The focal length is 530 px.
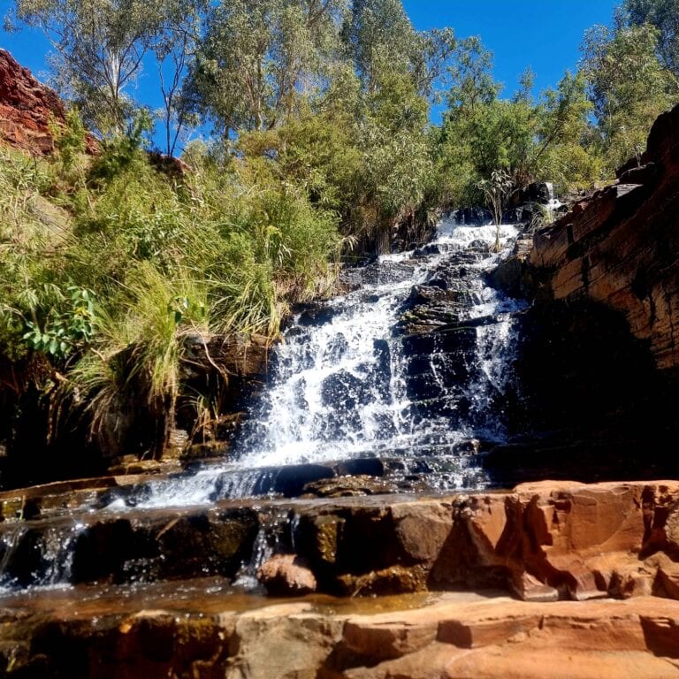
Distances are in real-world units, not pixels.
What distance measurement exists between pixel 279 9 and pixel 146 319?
611 inches

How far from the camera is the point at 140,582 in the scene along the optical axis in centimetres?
343

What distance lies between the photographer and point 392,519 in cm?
292

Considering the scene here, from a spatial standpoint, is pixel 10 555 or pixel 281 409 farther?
pixel 281 409

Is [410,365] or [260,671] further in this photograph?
[410,365]

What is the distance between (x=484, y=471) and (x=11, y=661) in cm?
364

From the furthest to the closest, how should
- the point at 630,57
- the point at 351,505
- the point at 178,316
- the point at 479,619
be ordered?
the point at 630,57 > the point at 178,316 > the point at 351,505 > the point at 479,619

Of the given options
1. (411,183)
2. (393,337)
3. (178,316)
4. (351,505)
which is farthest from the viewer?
(411,183)

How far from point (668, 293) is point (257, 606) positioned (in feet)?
15.7

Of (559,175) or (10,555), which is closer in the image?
(10,555)

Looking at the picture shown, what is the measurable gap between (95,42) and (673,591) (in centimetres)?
1981

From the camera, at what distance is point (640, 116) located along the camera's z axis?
17.0m

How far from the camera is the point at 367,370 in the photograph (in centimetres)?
724

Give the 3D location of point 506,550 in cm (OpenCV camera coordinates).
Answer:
(83, 105, 265)

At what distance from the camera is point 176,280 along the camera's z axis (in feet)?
23.6

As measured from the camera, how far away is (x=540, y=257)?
7.91 meters

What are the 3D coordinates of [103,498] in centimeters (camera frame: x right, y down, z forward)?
(-209, 141, 475)

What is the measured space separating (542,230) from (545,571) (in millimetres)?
6569

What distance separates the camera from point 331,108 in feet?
54.2

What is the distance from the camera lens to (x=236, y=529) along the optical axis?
3512mm

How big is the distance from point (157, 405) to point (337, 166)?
9.25 metres

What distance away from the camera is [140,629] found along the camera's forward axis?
2.49 meters

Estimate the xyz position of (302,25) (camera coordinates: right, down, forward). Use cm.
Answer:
(-122, -1044, 1777)
